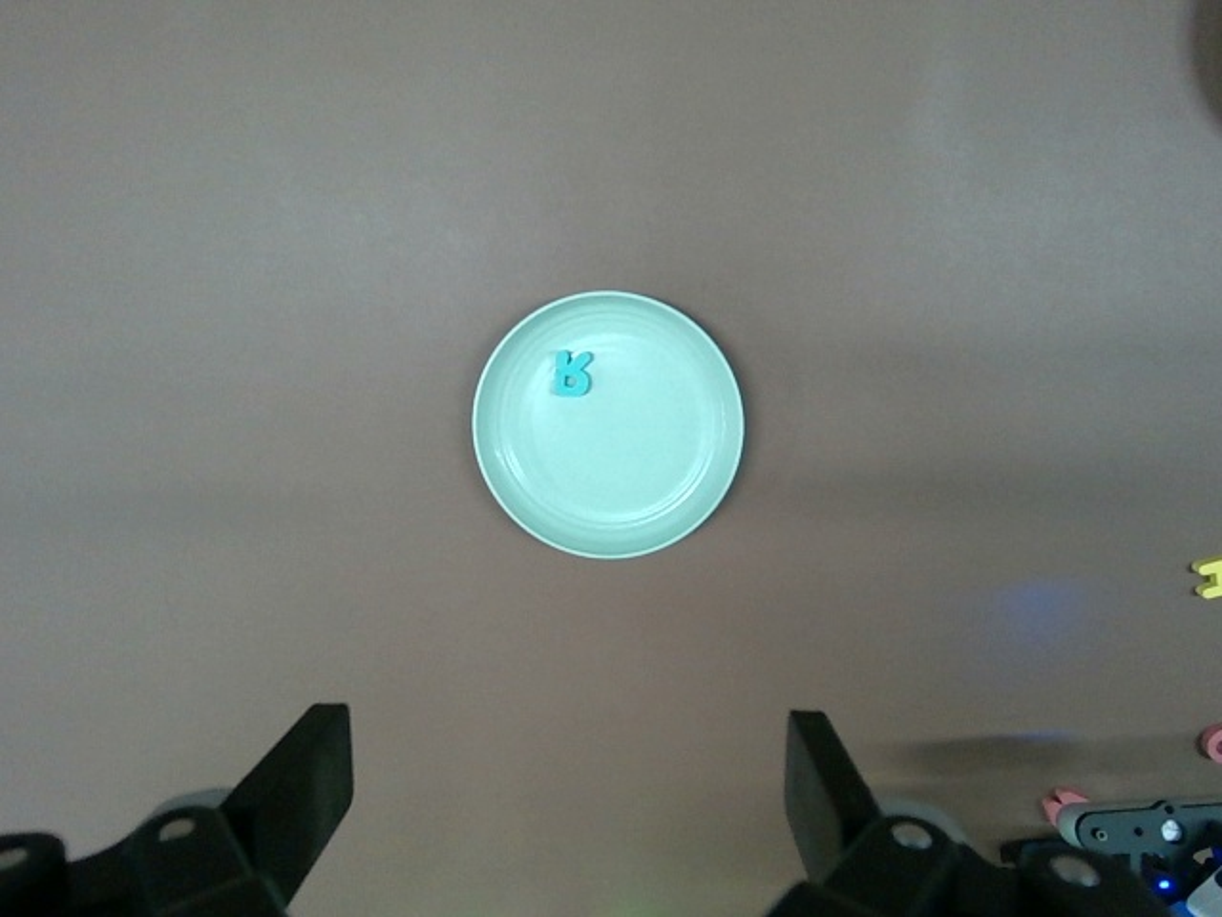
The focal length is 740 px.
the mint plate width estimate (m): 0.20
